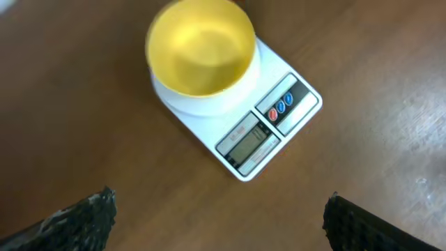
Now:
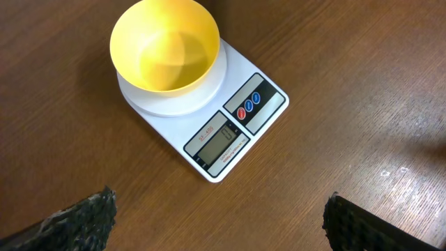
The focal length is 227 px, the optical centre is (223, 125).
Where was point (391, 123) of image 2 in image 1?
[434, 127]
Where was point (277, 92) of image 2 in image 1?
[310, 93]
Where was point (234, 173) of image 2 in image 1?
[263, 172]
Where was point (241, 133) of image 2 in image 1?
[272, 134]
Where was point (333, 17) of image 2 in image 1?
[376, 9]
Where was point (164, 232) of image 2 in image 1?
[196, 225]
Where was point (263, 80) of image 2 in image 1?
[297, 81]
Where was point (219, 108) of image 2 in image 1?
[250, 108]
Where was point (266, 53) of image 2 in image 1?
[301, 50]
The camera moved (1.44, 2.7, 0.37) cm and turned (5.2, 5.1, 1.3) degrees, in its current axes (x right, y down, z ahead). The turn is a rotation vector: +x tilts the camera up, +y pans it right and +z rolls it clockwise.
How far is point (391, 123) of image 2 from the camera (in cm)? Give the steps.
Match in image 1: (434, 127)
Lens distortion: small
Corrected for the turn = (434, 127) rotated by (-5.2, -5.1, -1.3) degrees = (400, 143)
Shift in y = 143 - 123 = 20 px
Pixels from centre = 143 - 125 = 18 px
Depth = (focal length · move down - pixels from centre · move ahead) / shift = (227 · 2.7 - 18 · 0.37) / 20 = (612.9 - 6.66) / 20 = 606.24 / 20 = 30.3 cm
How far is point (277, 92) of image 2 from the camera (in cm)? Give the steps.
Match in image 1: (310, 93)
Lens distortion: small
Corrected for the turn = (310, 93) rotated by (-5.2, -5.1, -1.3) degrees = (286, 113)
Shift in y = 113 - 92 = 21 px
Pixels from centre = 113 - 125 = -12 px
Depth = (focal length · move down - pixels from centre · move ahead) / shift = (227 · 2.7 - (-12) · 0.37) / 21 = (612.9 - (-4.44)) / 21 = 617.34 / 21 = 29.4 cm
